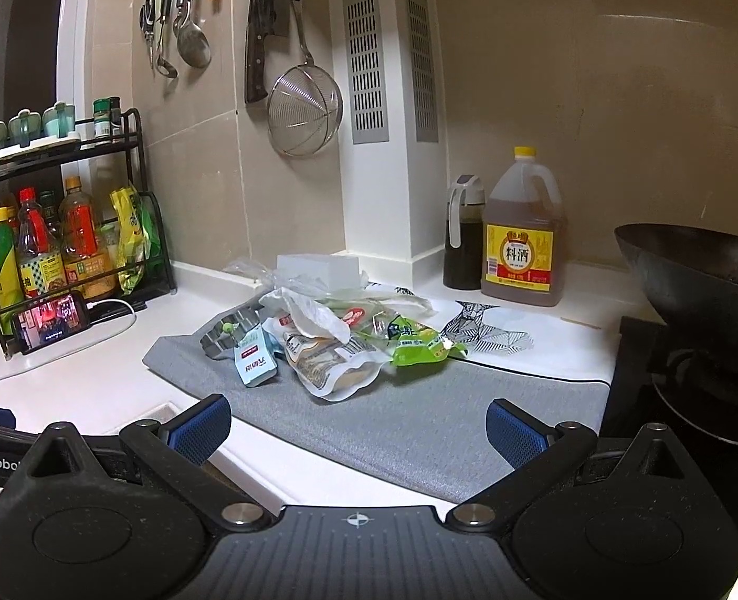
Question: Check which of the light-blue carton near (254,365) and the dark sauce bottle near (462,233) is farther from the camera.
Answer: dark sauce bottle

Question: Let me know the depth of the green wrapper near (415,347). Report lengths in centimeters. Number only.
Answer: 40.5

